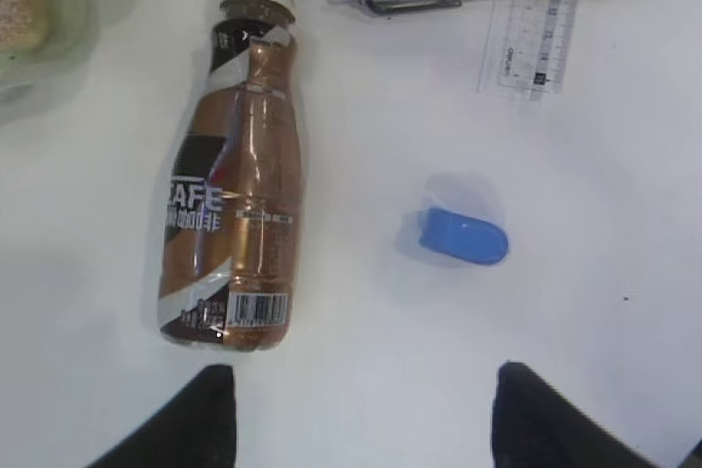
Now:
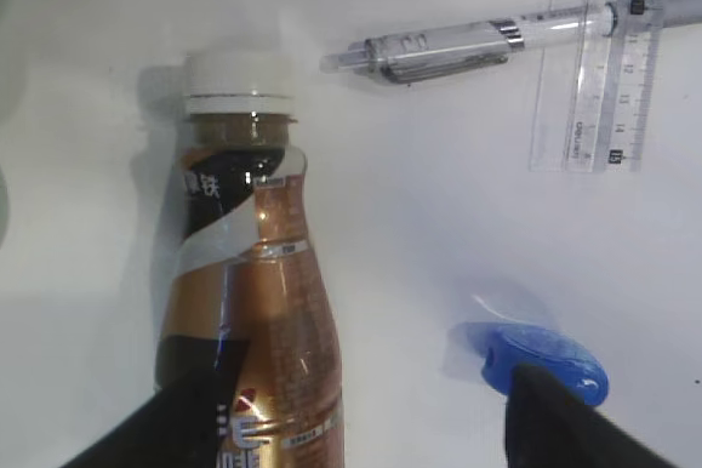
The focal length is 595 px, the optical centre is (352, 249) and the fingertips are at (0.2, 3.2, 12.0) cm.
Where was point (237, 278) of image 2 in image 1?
[230, 99]
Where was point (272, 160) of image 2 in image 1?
[267, 29]
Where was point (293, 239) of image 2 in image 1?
[273, 87]
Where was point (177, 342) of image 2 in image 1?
[188, 140]
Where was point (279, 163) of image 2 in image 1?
[270, 30]
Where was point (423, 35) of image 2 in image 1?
out of view
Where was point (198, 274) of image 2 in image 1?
[210, 97]
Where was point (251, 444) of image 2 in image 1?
[216, 208]
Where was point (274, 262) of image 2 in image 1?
[257, 95]
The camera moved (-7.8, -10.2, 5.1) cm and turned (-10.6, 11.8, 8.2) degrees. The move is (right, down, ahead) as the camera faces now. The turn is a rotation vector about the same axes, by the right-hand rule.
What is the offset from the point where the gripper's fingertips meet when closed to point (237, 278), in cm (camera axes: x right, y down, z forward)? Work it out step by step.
Same point in image 1: (230, 99)
Lens distortion: small
With the camera's turn undone = (230, 99) rotated by (10.6, -11.8, -8.2) degrees = (49, -10)
Disparity in y = -10 - 278 = -288 px
Pixels from centre = -10 - 249 = -259 px
Depth = (focal length · move down - pixels from centre · move ahead) / disparity = (595 · (-10.2) - (-259) · 5.1) / (-288) = (-6069 - (-1320.9)) / (-288) = -4748.1 / (-288) = 16.5 cm
Right of the camera = (x - centre x) · depth / focal length = (237 - 352) · 16.5 / 595 = -3.2 cm
Down from the camera = (y - centre y) · depth / focal length = (278 - 249) · 16.5 / 595 = 0.8 cm
Offset = (right, down, depth) - fingertips = (-3.2, 0.8, 16.5) - (0.2, 3.2, 12.0) = (-3.4, -2.4, 4.5) cm
Between the fingers? no
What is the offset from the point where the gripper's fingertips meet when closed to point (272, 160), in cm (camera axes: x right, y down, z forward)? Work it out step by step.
Same point in image 1: (267, 29)
Lens distortion: small
With the camera's turn undone = (267, 29) rotated by (10.6, -11.8, -8.2) degrees = (76, -99)
Disparity in y = -99 - 160 = -259 px
Pixels from centre = -99 - 249 = -348 px
Depth = (focal length · move down - pixels from centre · move ahead) / disparity = (595 · (-10.2) - (-348) · 5.1) / (-259) = (-6069 - (-1774.8)) / (-259) = -4294.2 / (-259) = 16.6 cm
Right of the camera = (x - centre x) · depth / focal length = (272 - 352) · 16.6 / 595 = -2.2 cm
Down from the camera = (y - centre y) · depth / focal length = (160 - 249) · 16.6 / 595 = -2.5 cm
Offset = (right, down, depth) - fingertips = (-2.2, -2.5, 16.6) - (0.2, 3.2, 12.0) = (-2.4, -5.7, 4.6) cm
Between the fingers? no
